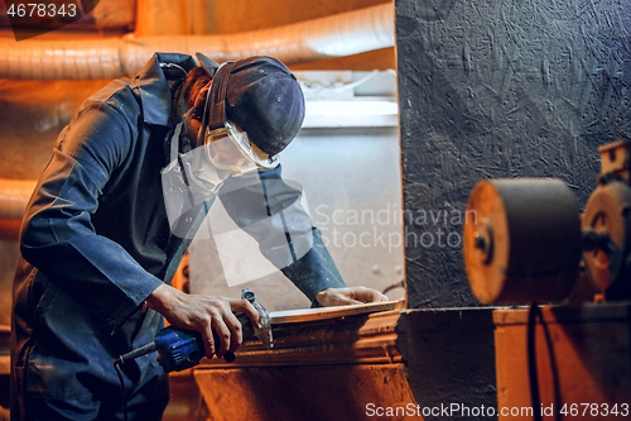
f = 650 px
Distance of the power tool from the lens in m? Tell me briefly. Around 1.27 m.
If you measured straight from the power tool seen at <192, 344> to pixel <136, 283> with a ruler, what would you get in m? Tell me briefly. It's about 0.17 m.
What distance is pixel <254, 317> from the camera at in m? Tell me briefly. Estimated at 1.33 m.
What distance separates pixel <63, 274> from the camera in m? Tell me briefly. About 1.29 m from the camera.
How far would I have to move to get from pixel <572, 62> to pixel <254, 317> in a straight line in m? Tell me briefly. My estimate is 0.80 m.
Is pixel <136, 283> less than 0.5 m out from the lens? no
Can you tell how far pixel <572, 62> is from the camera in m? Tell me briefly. It's 1.22 m away.
